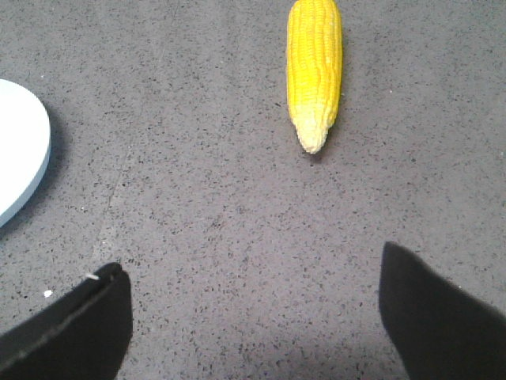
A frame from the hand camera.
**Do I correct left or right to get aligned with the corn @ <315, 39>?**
Right.

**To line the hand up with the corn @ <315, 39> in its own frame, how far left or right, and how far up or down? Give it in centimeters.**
Right 5.1 cm / up 6.6 cm.

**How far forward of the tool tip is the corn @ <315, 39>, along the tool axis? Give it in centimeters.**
26.6 cm.

